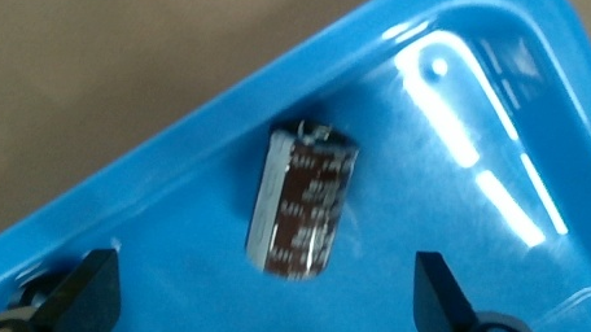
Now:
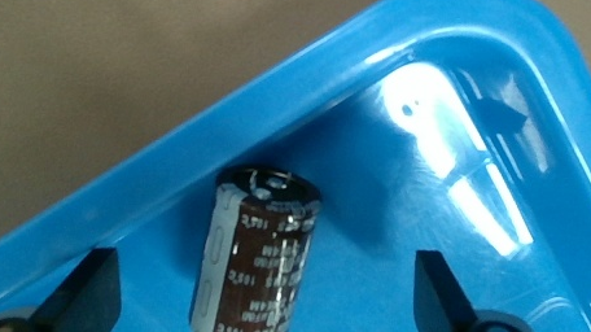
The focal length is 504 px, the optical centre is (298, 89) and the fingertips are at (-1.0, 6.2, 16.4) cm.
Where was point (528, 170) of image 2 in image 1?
[548, 149]
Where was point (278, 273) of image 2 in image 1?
[322, 206]
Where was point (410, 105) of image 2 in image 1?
[435, 71]
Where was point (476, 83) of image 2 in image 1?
[493, 51]
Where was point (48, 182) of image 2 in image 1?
[124, 135]
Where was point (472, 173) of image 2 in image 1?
[497, 144]
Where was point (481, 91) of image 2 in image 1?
[498, 59]
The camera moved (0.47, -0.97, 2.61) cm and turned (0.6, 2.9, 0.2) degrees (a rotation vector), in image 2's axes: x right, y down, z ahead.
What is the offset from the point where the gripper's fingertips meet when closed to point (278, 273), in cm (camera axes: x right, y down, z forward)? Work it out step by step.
Match in image 1: (322, 206)
Lens distortion: small
With the camera's turn undone = (322, 206) rotated by (-0.6, -2.9, -0.2) degrees = (297, 211)
Parallax in y = 211 − 273 = -62 px
Pixels from centre = 211 − 89 = 122 px
Depth = (focal length × move down − pixels from centre × move ahead) / parallax = (504 × (-0.97) − 122 × 2.61) / (-62) = (-488.88 − 318.42) / (-62) = -807.3 / (-62) = 13.0 cm
Right of the camera = (x − centre x) × depth / focal length = (278 − 298) × 13.0 / 504 = -0.5 cm
Down from the camera = (y − centre y) × depth / focal length = (273 − 89) × 13.0 / 504 = 4.7 cm
From the fingertips = (right, down, depth) − fingertips = (-0.5, 4.7, 13.0) − (-1.0, 6.2, 16.4) = (0.5, -1.5, -3.4) cm
Between the fingers? maybe
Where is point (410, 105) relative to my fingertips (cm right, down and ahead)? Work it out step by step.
Match in image 1: (435, 71)
Lens distortion: small
With the camera's turn undone = (435, 71) rotated by (-0.6, -2.9, -0.2) degrees = (408, 76)
Parallax in y = 76 − 105 = -29 px
Pixels from centre = 76 − 89 = -13 px
Depth = (focal length × move down − pixels from centre × move ahead) / parallax = (504 × (-0.97) − (-13) × 2.61) / (-29) = (-488.88 − (-33.93)) / (-29) = -454.95 / (-29) = 15.7 cm
Right of the camera = (x − centre x) × depth / focal length = (410 − 298) × 15.7 / 504 = 3.5 cm
Down from the camera = (y − centre y) × depth / focal length = (105 − 89) × 15.7 / 504 = 0.5 cm
From the fingertips = (right, down, depth) − fingertips = (3.5, 0.5, 15.7) − (-1.0, 6.2, 16.4) = (4.5, -5.7, -0.7) cm
Between the fingers? no
